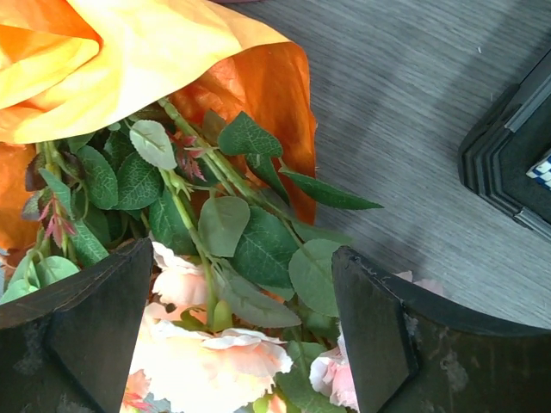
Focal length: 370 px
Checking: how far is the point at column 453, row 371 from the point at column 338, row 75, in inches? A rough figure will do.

About 7in

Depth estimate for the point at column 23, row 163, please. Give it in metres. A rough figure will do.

About 0.24m

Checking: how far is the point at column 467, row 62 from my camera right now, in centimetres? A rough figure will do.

About 20cm

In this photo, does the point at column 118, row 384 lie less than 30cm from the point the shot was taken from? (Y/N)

Y

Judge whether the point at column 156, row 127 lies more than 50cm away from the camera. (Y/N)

N

